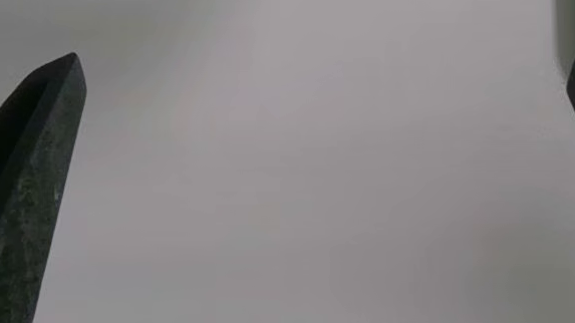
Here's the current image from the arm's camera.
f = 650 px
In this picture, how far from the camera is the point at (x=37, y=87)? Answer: 109 mm
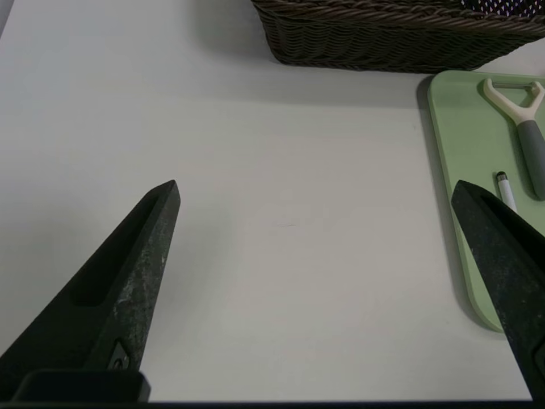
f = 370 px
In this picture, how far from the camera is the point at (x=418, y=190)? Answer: 339 mm
